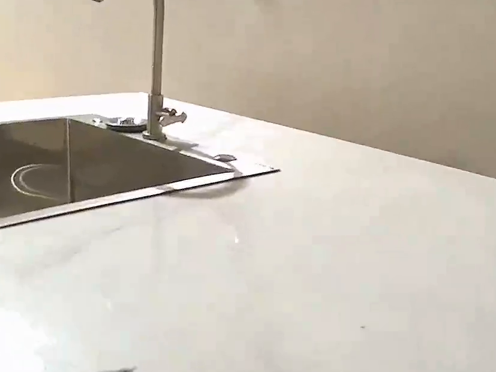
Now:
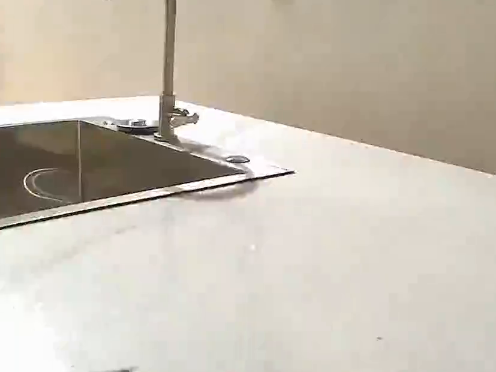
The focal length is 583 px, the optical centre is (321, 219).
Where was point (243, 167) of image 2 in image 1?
[231, 165]
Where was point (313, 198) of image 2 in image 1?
[300, 196]
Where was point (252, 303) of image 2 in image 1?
[245, 297]
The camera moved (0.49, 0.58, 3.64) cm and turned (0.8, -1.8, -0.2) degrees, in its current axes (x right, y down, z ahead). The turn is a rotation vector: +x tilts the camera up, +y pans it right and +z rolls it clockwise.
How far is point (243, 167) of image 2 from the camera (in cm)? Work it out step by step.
Match in image 1: (231, 165)
Lens distortion: small
Corrected for the turn = (231, 165) rotated by (-0.8, 1.8, 0.2) degrees = (250, 173)
Shift in x = 250 - 243 = 7 px, too small to triangulate
Estimated depth ≈ 83.4 cm
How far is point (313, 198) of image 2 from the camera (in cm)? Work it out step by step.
Match in image 1: (300, 196)
Lens distortion: small
Corrected for the turn = (300, 196) rotated by (-0.8, 1.8, 0.2) degrees = (318, 204)
Shift in y = 204 - 198 = 6 px, too small to triangulate
Estimated depth ≈ 71.9 cm
